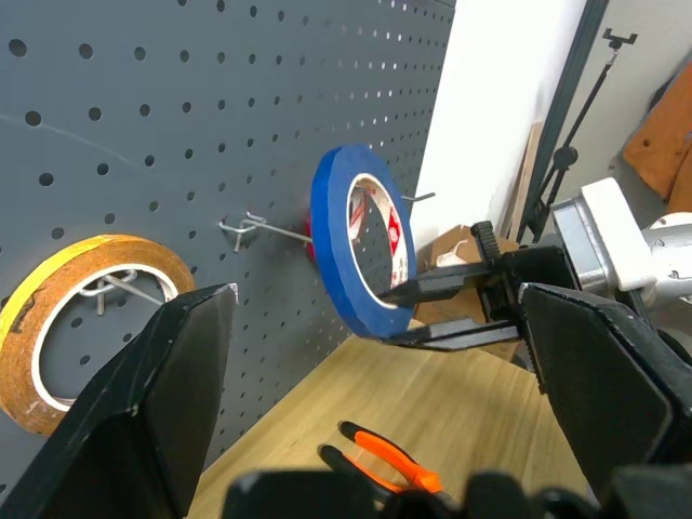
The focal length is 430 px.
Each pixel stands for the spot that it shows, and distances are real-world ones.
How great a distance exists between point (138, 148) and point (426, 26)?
0.320m

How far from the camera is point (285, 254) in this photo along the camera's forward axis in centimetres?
33.3

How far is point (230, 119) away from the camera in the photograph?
0.238m

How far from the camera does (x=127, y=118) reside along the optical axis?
18.7cm

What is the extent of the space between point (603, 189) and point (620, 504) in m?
0.175

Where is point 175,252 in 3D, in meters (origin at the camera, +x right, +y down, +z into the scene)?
(-0.094, -0.007, 0.236)

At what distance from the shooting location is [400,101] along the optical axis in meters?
0.409

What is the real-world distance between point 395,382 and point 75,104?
0.393 metres

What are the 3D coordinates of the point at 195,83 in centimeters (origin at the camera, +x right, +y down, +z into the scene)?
(-7.4, -9.0, 21.0)

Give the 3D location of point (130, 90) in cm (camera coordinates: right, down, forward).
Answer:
(-9.3, -7.6, 18.3)

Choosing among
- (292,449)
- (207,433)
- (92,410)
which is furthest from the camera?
(292,449)

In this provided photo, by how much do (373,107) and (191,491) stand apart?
0.348 meters

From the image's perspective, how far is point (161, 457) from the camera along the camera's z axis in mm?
66

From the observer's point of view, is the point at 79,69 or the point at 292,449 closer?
the point at 79,69

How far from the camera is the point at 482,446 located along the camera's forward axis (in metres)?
0.410

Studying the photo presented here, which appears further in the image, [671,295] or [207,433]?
[671,295]

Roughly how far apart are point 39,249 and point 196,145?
3.50 inches

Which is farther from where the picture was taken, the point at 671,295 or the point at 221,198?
the point at 221,198

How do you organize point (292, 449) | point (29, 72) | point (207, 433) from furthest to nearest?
point (292, 449)
point (29, 72)
point (207, 433)

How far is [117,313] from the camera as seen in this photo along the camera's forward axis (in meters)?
0.215

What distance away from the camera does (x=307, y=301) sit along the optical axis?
0.393 m

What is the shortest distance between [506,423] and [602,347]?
0.412 m

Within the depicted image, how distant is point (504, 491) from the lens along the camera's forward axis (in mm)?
48
